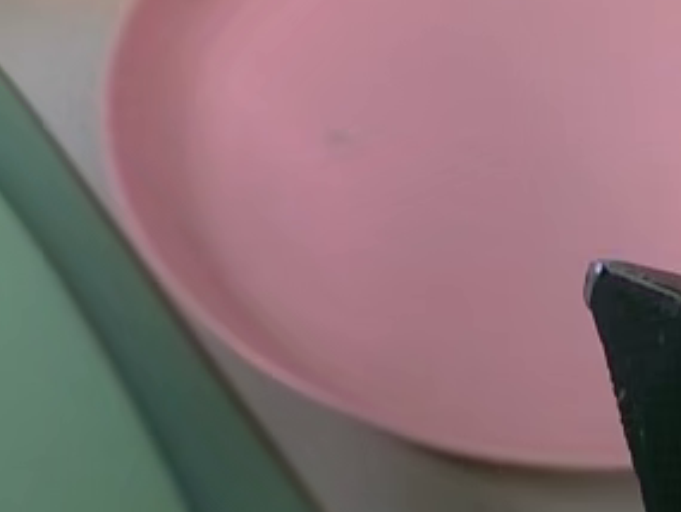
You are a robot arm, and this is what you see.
| point (242, 80) depth value | 23.9 cm. |
| nearer to lens (point (531, 99) / point (261, 470)) | Point (261, 470). |
| point (137, 264) distance from viewpoint | 21.1 cm. |
| d(point (531, 99), point (37, 46)) | 13.3 cm. |
